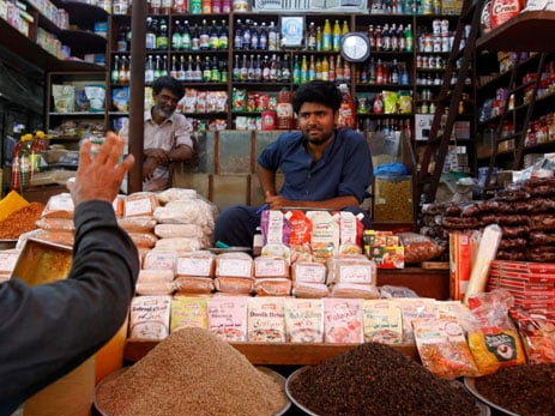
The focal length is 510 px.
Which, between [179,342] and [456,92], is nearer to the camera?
[179,342]

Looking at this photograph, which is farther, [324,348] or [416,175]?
[416,175]

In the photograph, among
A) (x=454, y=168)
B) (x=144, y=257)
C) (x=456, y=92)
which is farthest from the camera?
(x=454, y=168)

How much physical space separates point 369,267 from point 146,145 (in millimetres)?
2690

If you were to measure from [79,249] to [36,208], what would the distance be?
1737 mm

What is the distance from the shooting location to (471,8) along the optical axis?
13.2ft

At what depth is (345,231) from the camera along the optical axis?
2064 mm

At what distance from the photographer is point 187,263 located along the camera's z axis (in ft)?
5.99

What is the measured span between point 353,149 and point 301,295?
1.35 meters

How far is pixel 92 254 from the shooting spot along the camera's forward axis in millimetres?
776

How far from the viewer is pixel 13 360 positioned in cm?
65

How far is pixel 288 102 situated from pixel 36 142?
6.94 feet

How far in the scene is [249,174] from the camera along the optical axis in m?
3.91

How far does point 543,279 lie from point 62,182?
8.78ft

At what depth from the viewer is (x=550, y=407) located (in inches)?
48.7

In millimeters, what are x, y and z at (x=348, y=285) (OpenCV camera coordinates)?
(238, 261, 1729)

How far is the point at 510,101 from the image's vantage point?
205 inches

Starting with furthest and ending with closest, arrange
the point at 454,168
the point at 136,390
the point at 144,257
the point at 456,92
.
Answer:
1. the point at 454,168
2. the point at 456,92
3. the point at 144,257
4. the point at 136,390

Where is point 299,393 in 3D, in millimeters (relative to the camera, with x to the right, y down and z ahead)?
(56, 481, 1340)

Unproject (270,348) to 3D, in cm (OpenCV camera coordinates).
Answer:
(-2, 42, 154)

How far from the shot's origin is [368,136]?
4214mm

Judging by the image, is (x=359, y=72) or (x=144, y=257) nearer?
(x=144, y=257)

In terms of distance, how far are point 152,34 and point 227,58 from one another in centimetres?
88
